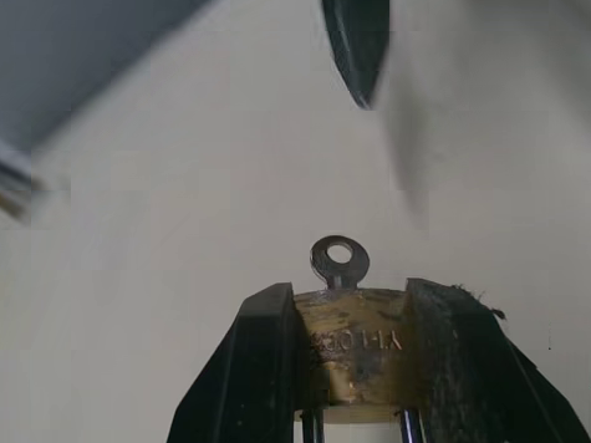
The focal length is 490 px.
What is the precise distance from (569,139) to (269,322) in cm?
13.2

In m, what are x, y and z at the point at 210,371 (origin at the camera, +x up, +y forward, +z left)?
(-0.022, 0.070, 0.012)

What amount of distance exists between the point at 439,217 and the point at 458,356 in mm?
109

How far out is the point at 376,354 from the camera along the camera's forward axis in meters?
0.084

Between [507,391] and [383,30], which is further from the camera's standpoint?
[383,30]

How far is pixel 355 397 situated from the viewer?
0.081 metres

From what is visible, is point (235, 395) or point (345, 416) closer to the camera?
point (235, 395)

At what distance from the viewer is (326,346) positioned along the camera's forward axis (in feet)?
0.286

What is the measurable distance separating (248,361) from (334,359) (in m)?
0.022

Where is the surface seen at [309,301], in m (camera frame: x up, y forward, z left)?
(-0.015, 0.092, -0.003)

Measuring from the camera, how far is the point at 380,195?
19.1 centimetres

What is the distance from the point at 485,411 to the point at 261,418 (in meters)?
0.028

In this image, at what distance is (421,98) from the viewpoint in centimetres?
20.7

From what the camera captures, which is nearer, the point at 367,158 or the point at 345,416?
the point at 345,416

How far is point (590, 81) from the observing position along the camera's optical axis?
0.168 metres

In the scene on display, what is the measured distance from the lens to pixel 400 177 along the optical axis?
0.191 m

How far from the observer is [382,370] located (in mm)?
83

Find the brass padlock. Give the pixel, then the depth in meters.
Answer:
[356,357], 0.084 meters
